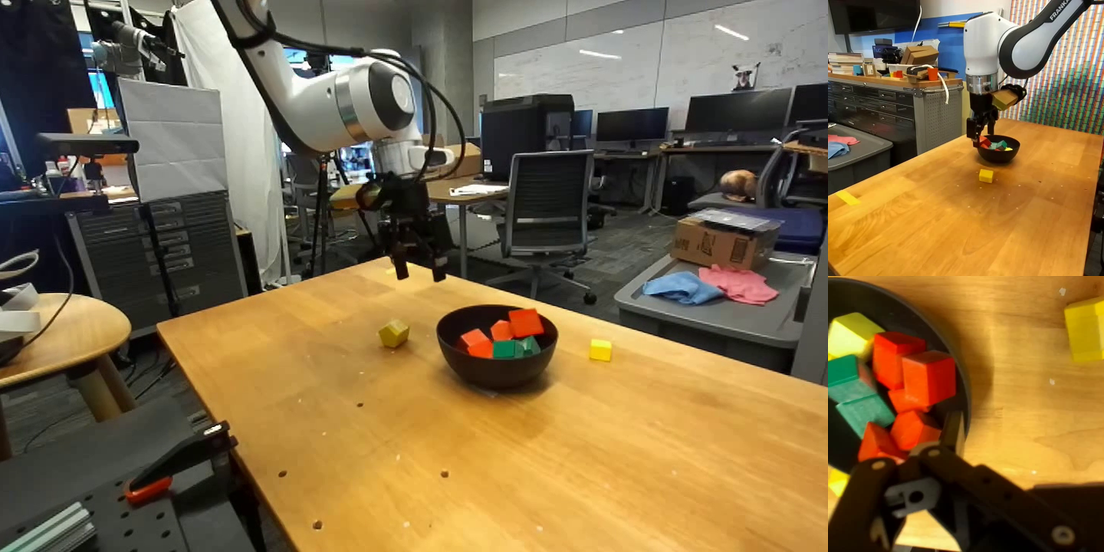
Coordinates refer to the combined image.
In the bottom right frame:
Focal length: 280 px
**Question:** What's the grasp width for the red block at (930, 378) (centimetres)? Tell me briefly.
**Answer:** About 4.3 centimetres, judging by the image.

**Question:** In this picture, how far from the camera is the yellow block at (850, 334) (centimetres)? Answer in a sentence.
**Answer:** I'd estimate 22.9 centimetres.

